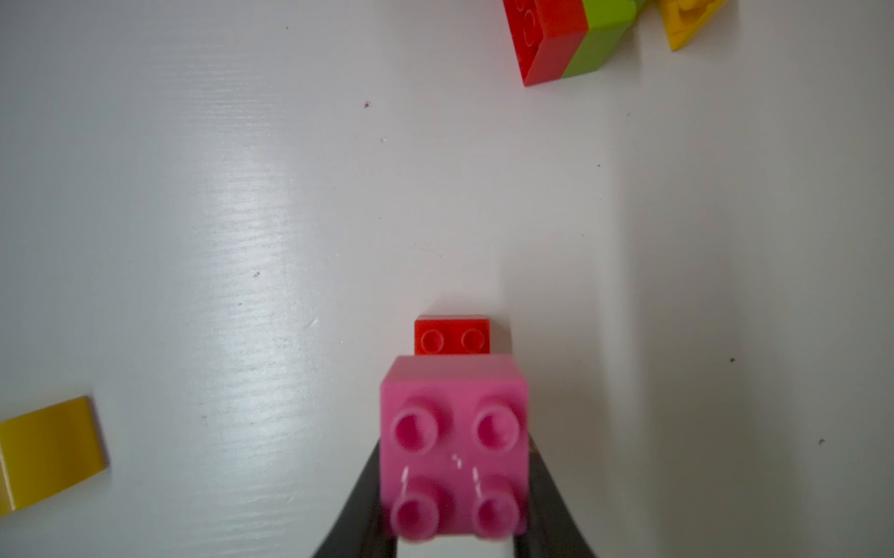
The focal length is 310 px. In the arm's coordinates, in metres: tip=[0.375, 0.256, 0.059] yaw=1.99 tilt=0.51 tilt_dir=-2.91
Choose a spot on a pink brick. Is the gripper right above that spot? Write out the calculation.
Pink brick: at (452, 444)
Going straight down, the gripper lands at: (452, 454)
Offset right in the image ≈ -0.003 m
Offset up in the image ≈ 0.013 m
Image right, in the arm's axes = (cos(yaw), sin(yaw)) = (cos(1.99), sin(1.99)) = (-0.407, 0.913)
Image up, in the arm's axes = (-sin(yaw), cos(yaw)) = (-0.913, -0.407)
Move = offset right × image right + offset up × image up = -0.003 × (-0.407, 0.913) + 0.013 × (-0.913, -0.407) = (-0.011, -0.008) m
New position = tip + move = (0.375, 0.256) + (-0.011, -0.008) = (0.364, 0.248) m
Length of the move = √((-0.011)² + (-0.008)²) = 0.014 m
Lined up (within 0.02 m)? 0.014 < 0.02, so yes
